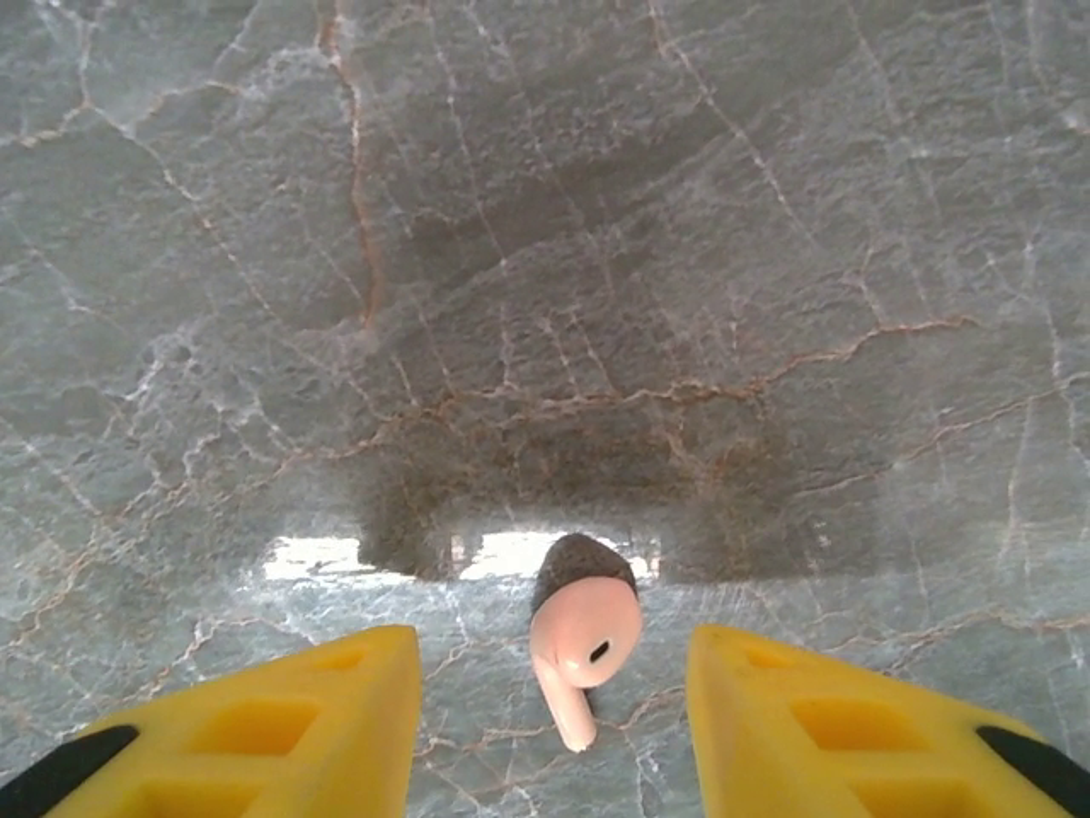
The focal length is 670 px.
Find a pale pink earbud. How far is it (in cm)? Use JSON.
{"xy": [585, 629], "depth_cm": 10.1}
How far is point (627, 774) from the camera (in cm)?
11.9
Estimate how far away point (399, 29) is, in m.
0.08
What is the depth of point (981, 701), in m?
0.11
